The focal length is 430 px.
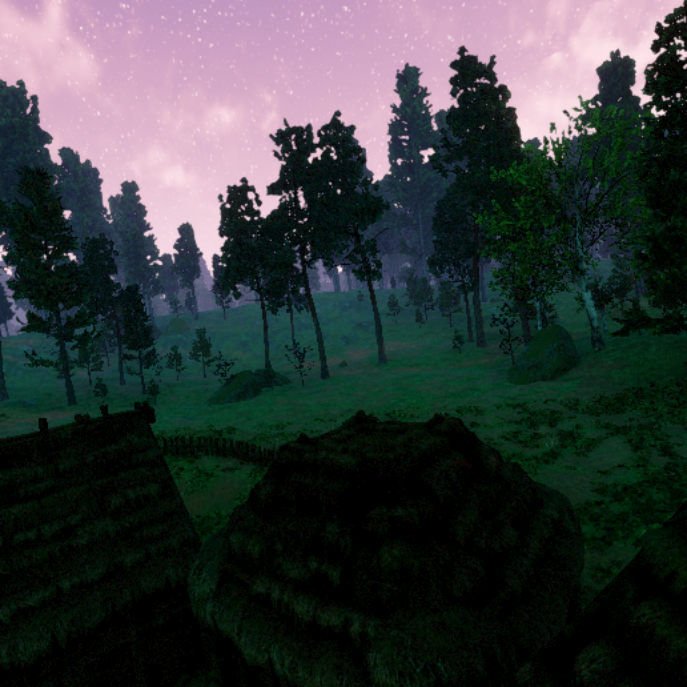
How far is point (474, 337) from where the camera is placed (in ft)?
243

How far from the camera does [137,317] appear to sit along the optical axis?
6188cm

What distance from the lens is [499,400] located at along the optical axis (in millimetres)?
38412

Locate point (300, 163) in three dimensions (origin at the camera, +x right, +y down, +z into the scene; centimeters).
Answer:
(-632, -2579, 6061)

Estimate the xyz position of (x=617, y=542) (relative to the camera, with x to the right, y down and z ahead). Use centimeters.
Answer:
(908, 664, 1492)

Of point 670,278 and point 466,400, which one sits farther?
point 466,400

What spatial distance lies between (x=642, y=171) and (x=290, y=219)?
38.2 meters

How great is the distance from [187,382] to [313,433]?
40.8 m

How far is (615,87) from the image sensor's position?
3105 inches

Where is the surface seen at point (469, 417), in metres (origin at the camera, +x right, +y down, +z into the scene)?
(9.82, 5.82, 34.43)

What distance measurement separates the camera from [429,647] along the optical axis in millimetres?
6022

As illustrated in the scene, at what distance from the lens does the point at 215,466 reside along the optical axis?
27.7 m

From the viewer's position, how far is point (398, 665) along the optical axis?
19.7 ft

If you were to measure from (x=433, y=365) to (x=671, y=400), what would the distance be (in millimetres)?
33544

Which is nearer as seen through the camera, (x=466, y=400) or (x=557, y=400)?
(x=557, y=400)

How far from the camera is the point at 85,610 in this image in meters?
10.8

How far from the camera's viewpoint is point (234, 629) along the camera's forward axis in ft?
26.1

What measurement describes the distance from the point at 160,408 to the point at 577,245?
52147 mm

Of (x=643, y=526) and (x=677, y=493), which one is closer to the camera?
(x=643, y=526)

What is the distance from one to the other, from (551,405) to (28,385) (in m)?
76.8

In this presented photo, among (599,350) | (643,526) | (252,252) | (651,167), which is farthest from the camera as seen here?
(252,252)

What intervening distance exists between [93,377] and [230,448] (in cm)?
5913

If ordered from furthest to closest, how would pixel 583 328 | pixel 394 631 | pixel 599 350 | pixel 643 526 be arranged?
pixel 583 328, pixel 599 350, pixel 643 526, pixel 394 631
